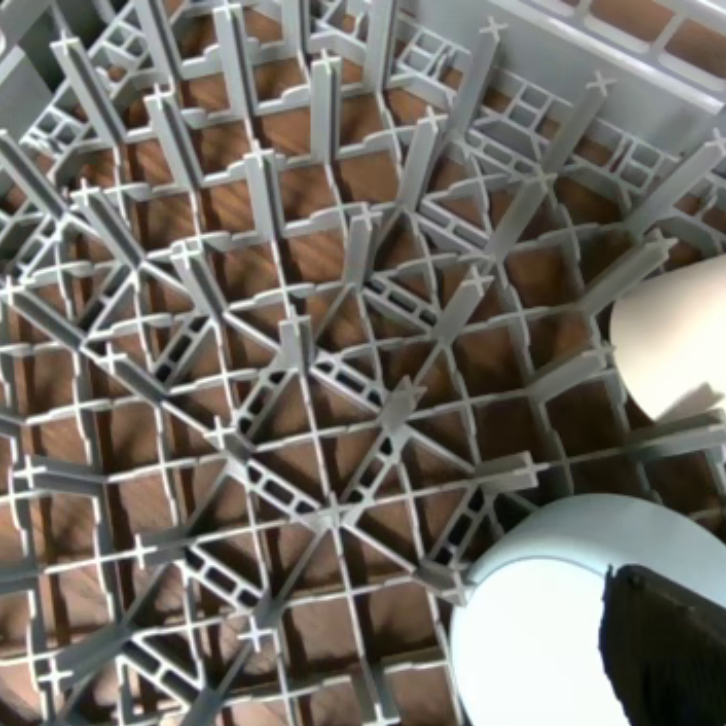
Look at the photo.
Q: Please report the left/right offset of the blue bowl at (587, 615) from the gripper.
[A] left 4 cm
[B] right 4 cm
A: B
